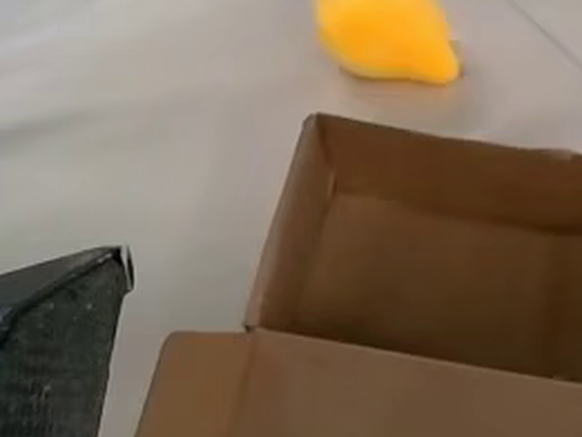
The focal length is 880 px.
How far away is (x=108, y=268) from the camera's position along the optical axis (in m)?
0.101

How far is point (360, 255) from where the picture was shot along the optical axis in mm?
390

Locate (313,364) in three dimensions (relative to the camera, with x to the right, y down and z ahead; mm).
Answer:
(8, 50, 307)

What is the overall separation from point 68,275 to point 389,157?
11.61 inches

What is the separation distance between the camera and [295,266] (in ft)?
1.188

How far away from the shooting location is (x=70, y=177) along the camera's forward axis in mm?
470

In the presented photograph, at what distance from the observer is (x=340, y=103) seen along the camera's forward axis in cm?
51.6

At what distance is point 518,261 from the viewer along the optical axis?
15.12 inches

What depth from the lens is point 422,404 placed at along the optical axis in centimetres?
29.5

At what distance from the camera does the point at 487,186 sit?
1.237 ft

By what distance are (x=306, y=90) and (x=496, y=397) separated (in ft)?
0.913

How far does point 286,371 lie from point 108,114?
0.836 ft

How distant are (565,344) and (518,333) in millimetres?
20

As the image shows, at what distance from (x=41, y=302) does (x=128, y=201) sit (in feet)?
1.242

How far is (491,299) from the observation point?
376 mm

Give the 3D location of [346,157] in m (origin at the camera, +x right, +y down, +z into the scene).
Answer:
(0.024, -0.026, 0.380)

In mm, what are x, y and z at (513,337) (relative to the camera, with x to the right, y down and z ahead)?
(94, 51, 365)
